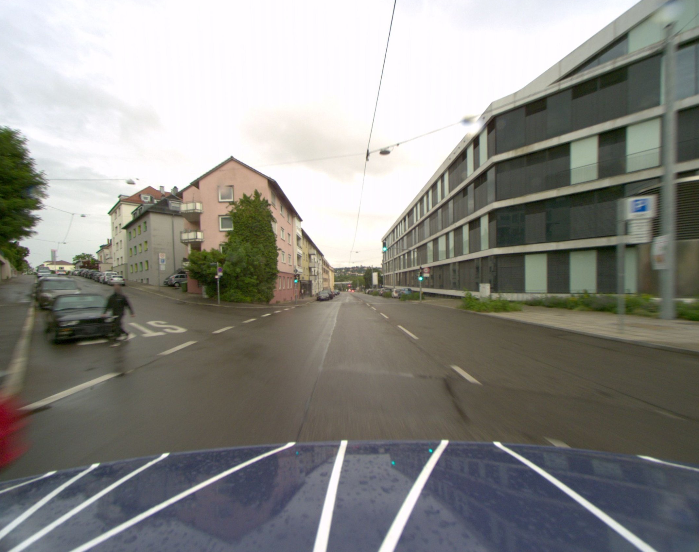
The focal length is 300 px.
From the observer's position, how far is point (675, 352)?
649 cm

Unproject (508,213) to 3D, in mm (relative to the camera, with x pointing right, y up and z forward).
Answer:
(12126, 4702, 23346)

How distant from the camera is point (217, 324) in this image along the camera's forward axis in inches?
504

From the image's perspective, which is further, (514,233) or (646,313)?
(514,233)

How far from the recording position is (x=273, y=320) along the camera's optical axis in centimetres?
1458

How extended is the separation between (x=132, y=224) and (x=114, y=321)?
51186mm

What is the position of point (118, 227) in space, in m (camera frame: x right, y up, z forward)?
(-44.50, 9.17, 56.99)

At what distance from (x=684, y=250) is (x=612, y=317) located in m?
3.64

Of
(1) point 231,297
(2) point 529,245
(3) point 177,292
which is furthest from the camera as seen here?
(3) point 177,292

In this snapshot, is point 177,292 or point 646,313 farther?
point 177,292

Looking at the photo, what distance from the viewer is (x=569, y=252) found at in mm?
20706

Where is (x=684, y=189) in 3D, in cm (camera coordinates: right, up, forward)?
(1317, 336, 1220)

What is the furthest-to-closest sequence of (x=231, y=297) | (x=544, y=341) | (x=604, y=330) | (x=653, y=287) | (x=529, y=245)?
(x=231, y=297) > (x=529, y=245) > (x=653, y=287) > (x=604, y=330) > (x=544, y=341)

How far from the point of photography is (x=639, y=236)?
8106 mm

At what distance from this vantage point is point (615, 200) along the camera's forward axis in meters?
18.9

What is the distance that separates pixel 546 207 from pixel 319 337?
20.2m

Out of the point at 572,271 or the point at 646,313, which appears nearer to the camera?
the point at 646,313

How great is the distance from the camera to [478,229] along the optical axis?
1073 inches

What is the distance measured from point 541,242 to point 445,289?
15604mm

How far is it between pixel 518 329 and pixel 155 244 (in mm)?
44737

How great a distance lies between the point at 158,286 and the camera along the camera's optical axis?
37.9m

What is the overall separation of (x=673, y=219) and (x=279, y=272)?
1003 inches

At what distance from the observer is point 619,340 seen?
25.9 ft
